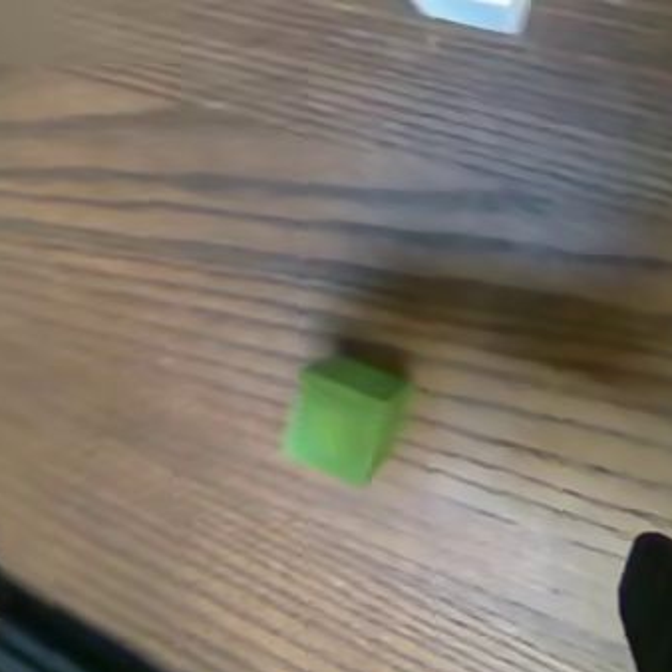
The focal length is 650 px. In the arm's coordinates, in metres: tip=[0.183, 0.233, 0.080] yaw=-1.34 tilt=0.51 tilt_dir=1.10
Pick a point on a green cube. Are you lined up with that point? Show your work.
Green cube: pixel (344, 418)
Where the gripper would land: (442, 417)
Gap right in the picture ≈ -0.021 m
Gap up in the picture ≈ 0.003 m
Picture right, in the arm's axes = (cos(yaw), sin(yaw)) = (cos(-1.34), sin(-1.34)) = (0.229, -0.973)
Picture up, in the arm's axes = (-sin(yaw), cos(yaw)) = (0.973, 0.229)
Move = gap right × picture right + gap up × picture up = -0.021 × (0.229, -0.973) + 0.003 × (0.973, 0.229) = (-0.002, 0.021) m
Target = tip + move = (0.183, 0.233) + (-0.002, 0.021) = (0.181, 0.254) m
Distance to move = √((-0.002)² + 0.021²) = 0.021 m
Lined up (within 0.02 m)? 0.021 ≥ 0.02, so no
